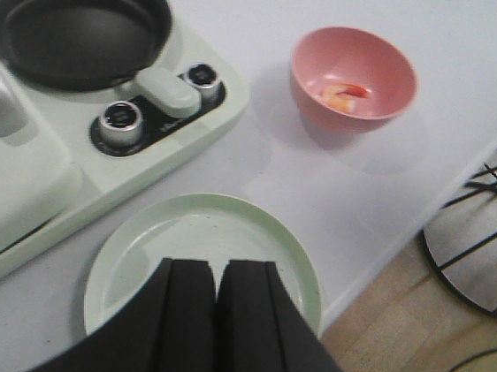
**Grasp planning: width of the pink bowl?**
about 13.5 centimetres

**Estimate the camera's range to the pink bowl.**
about 49.9 centimetres

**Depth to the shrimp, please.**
about 49.4 centimetres

